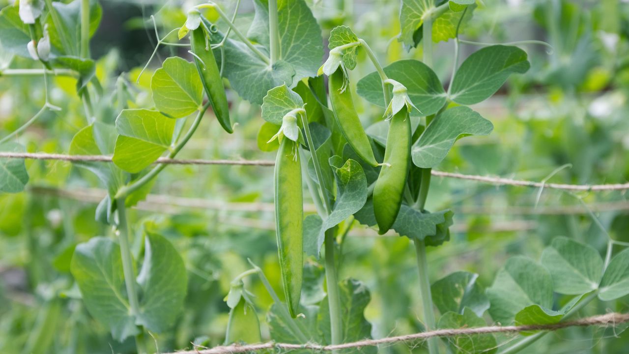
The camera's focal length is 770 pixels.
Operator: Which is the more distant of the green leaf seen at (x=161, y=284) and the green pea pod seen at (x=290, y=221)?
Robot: the green leaf
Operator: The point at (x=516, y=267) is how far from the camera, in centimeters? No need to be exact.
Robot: 39 cm
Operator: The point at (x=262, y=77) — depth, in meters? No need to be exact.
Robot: 0.36 m
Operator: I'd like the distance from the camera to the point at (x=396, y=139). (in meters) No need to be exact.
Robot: 0.32 m
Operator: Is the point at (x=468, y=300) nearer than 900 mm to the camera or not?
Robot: yes
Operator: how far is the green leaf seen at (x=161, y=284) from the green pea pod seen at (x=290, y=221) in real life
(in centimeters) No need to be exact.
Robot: 12 cm
